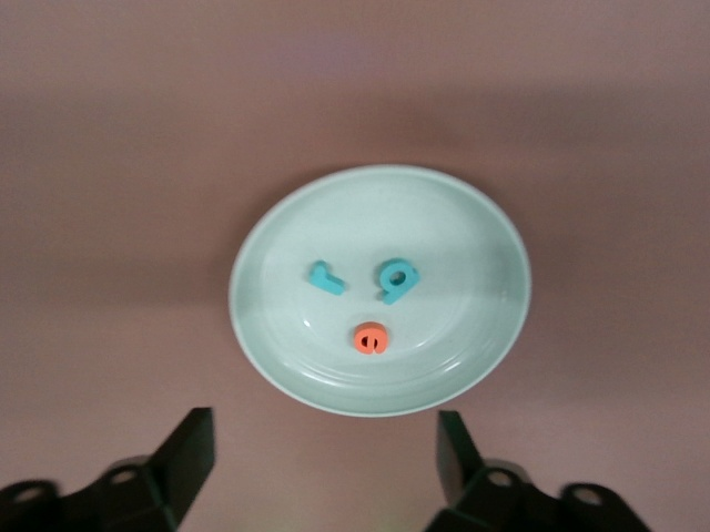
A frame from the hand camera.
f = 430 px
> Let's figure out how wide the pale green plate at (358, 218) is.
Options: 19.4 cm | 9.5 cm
19.4 cm
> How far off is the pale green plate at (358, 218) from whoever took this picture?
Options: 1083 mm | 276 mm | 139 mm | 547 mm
276 mm
